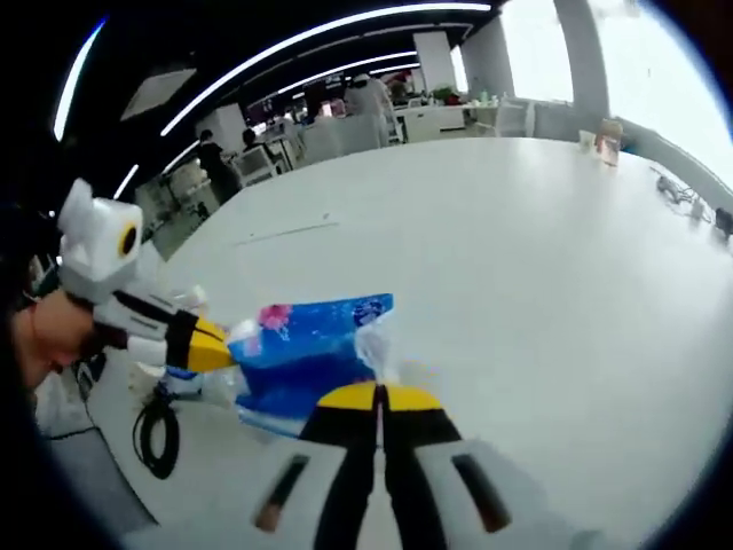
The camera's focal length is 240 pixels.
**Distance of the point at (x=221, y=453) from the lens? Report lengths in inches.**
6.1 in

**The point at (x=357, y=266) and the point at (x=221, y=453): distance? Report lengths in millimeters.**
287 mm

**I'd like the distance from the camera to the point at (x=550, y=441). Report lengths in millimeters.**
113 mm

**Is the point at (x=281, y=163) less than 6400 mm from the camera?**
yes

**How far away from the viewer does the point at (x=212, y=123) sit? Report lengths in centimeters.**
386.0 cm

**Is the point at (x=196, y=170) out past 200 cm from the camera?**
yes

